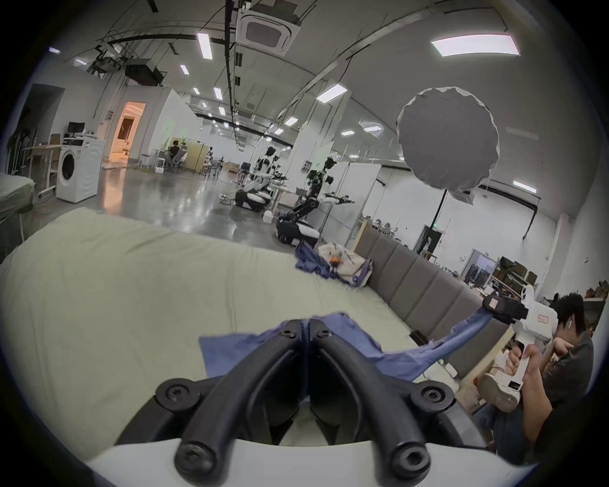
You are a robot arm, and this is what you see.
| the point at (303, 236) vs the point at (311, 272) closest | The point at (311, 272). |
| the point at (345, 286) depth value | 1.01 m. |
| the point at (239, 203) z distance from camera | 3.91 m. |
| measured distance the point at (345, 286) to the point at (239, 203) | 3.59 m. |
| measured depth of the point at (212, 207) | 3.28 m. |
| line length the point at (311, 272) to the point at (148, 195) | 3.55 m. |
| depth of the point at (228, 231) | 2.49 m. |
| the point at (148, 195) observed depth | 2.51 m. |
